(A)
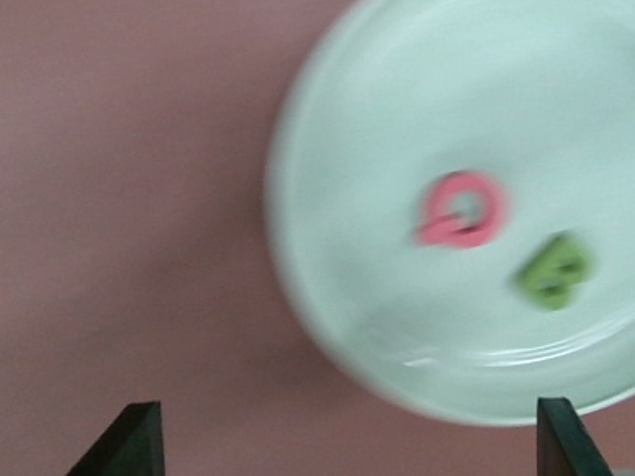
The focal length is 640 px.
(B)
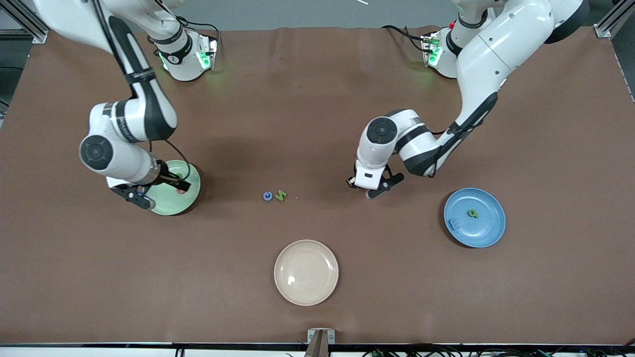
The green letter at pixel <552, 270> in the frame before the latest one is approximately 0.9 inches in width.
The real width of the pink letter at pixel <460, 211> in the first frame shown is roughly 1.3 inches.
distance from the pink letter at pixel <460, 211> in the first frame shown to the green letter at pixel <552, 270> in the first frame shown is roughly 1.9 inches
